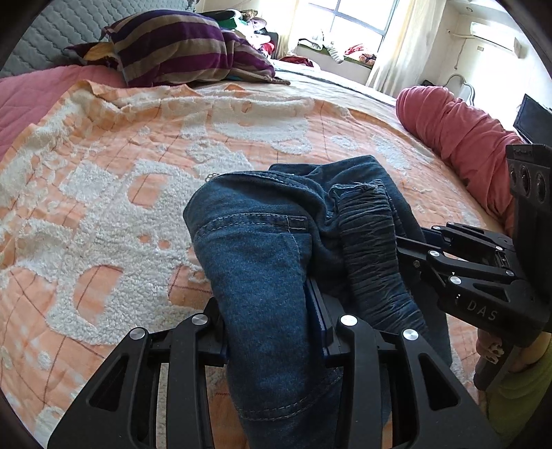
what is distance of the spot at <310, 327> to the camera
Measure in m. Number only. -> 0.086
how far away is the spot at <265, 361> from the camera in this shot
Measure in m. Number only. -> 0.071
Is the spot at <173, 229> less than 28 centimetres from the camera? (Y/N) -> Y
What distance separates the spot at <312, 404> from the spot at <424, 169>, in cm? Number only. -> 55.4
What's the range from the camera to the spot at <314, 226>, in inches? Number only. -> 4.8
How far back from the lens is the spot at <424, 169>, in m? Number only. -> 0.421
